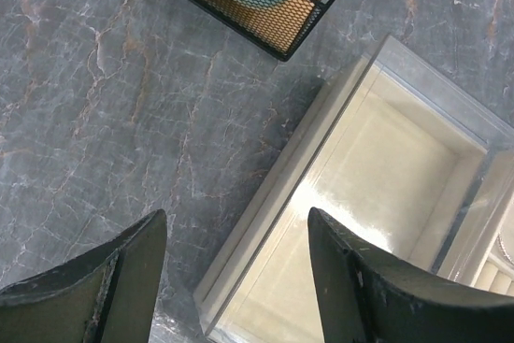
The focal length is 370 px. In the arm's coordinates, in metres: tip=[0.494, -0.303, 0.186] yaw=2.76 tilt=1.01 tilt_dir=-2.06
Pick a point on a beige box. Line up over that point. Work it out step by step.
Beige box: at (393, 150)
Spot straight below the gripper: (205, 215)
Offset right in the picture: about 0.156 m
Offset up in the picture: about 0.053 m
Picture right, in the arm's axes = (cos(yaw), sin(yaw)) = (cos(2.76), sin(2.76)) = (-0.928, 0.372)
Picture up, in the arm's axes = (-sin(yaw), cos(yaw)) = (-0.372, -0.928)
Move = offset right * picture right + offset up * picture up = 0.156 * (-0.928, 0.372) + 0.053 * (-0.372, -0.928) = (-0.164, 0.009) m
New position = tip + move = (0.494, -0.303) + (-0.164, 0.009) = (0.330, -0.294) m
Distance to move = sqrt((-0.164)^2 + 0.009^2) = 0.164 m
Lined up already (within 0.02 m)? 0.164 >= 0.02, so no
